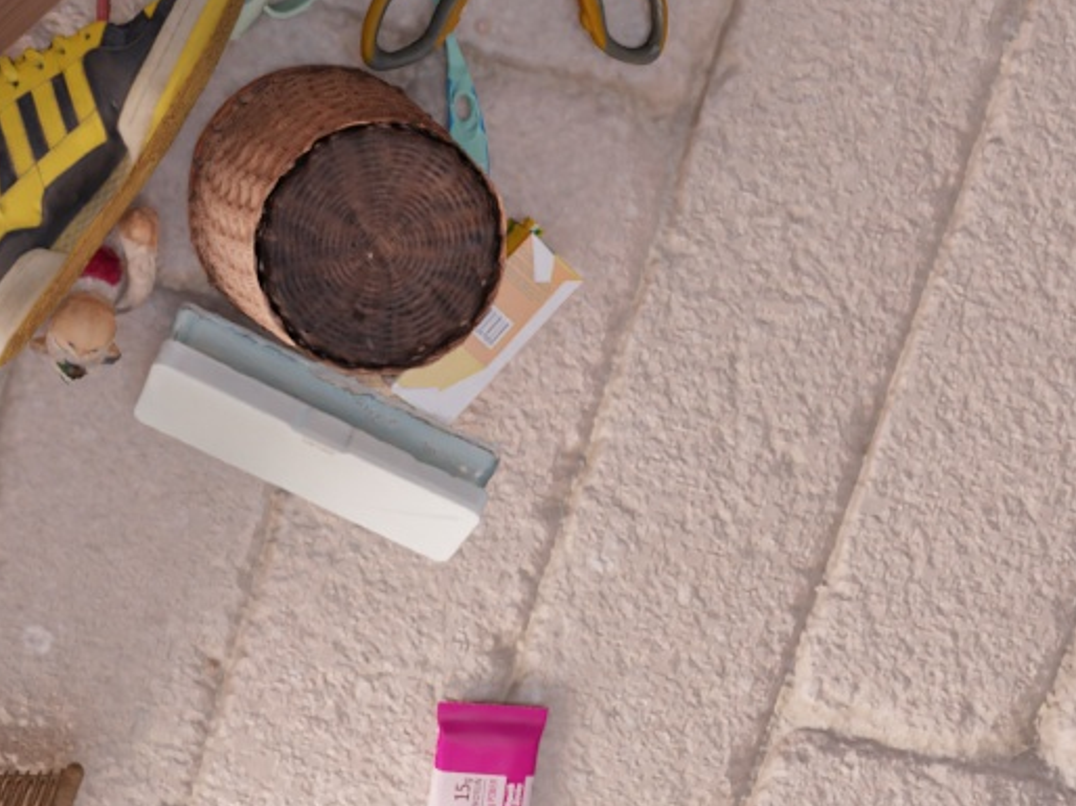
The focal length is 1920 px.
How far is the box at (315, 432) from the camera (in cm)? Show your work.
Edges: (156, 356), (483, 511)
Physical size ≈ 19.9 cm
Size in pixels = √((483 - 156)² + (511 - 356)²) = 362 px
Depth = focal length · physical size / size in pixels = 1920 · 19.9 / 362 = 105.5 cm
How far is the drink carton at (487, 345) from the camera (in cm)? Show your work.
Edges: (550, 248), (424, 412)
Physical size ≈ 11.6 cm
Size in pixels = √((550 - 424)² + (412 - 248)²) = 207 px
Depth = focal length · physical size / size in pixels = 1920 · 11.6 / 207 = 107.6 cm
